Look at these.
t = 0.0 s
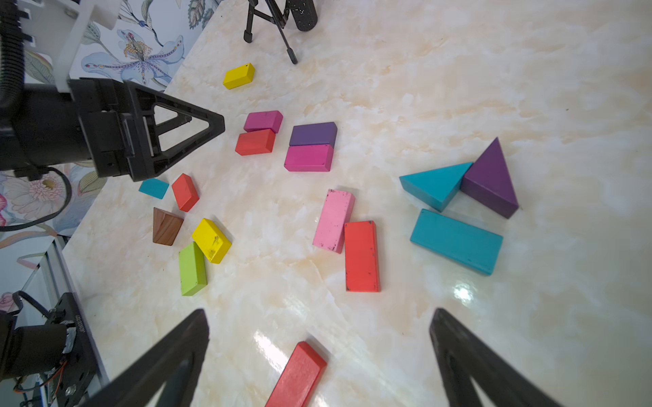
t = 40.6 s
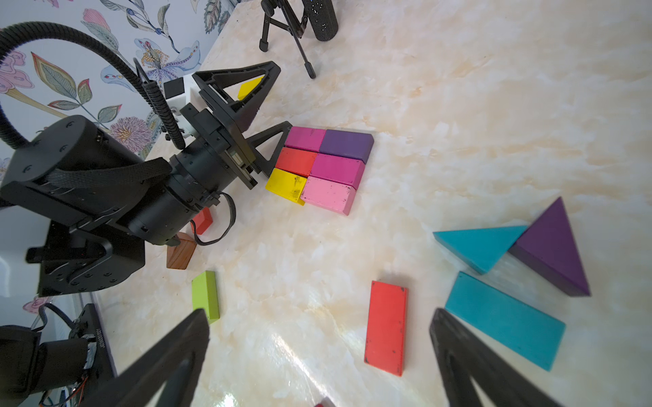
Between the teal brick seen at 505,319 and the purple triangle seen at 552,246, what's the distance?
0.054 meters.
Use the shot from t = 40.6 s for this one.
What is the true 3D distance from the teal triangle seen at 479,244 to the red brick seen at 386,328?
0.094 meters.
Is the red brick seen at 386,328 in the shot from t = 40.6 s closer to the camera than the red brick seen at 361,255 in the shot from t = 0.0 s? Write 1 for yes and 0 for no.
1
